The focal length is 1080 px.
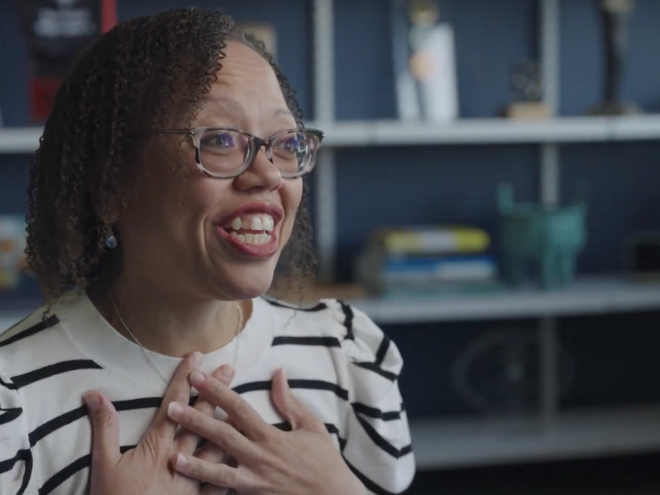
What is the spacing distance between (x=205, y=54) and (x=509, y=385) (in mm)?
2388

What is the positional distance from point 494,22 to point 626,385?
116cm

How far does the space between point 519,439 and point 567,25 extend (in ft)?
3.95

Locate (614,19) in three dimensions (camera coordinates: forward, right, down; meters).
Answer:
(3.00, 0.78, -0.63)

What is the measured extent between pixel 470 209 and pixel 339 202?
39 centimetres

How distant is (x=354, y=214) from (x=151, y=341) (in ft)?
6.72

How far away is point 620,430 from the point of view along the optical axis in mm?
2979

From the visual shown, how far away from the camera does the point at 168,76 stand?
3.23 feet

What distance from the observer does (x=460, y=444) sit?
2.89m

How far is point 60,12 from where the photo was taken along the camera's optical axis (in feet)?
7.98

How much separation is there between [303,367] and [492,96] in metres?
2.16

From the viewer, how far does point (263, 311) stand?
1135 mm

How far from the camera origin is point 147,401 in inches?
39.8

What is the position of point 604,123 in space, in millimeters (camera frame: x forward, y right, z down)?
(2866, 722, -325)

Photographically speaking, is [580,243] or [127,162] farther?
[580,243]

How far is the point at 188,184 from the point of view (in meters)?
0.97

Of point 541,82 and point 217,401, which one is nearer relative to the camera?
point 217,401

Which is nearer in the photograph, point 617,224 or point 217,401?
point 217,401

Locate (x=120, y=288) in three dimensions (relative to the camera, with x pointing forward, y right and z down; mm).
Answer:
(1060, -208, 41)

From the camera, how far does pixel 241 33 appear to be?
1.07 meters

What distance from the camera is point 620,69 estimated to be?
302 centimetres
